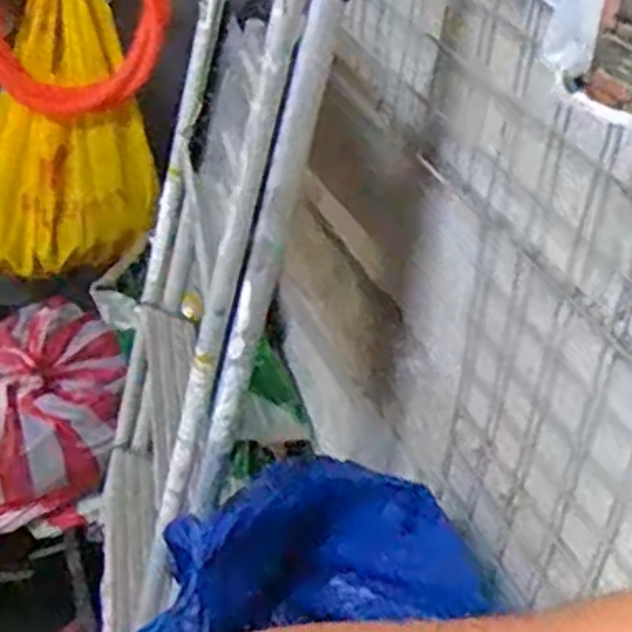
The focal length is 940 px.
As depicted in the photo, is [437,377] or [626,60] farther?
[437,377]

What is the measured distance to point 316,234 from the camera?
1.205 metres

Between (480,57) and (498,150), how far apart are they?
77 millimetres

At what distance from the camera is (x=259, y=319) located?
81.7 centimetres

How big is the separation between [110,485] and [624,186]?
0.967 meters

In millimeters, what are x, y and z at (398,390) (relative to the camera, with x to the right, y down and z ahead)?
(90, 82, 1051)

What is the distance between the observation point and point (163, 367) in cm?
130.4

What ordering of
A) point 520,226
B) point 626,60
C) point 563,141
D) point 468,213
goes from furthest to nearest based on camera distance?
point 468,213 > point 520,226 > point 563,141 > point 626,60

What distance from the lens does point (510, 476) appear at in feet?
2.908

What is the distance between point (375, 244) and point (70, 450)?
53.9cm

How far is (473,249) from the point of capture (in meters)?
0.869

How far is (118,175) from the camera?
133.1 cm

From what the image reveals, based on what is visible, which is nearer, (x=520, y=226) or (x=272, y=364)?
(x=520, y=226)

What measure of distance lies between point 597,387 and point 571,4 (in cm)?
34.4

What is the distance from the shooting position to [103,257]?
4.562 feet

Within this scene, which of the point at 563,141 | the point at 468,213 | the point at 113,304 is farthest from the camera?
the point at 113,304

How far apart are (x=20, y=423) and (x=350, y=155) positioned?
61.0cm

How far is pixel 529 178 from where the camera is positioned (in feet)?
2.495

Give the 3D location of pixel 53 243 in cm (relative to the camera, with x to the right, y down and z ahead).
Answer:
(-38.5, -10.7, 134.5)

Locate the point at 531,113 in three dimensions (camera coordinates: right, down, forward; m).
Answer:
(0.166, -0.157, 0.735)

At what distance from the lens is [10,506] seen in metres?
1.358

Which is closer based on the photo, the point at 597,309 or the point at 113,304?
the point at 597,309

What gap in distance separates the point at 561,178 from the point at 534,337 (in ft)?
0.477
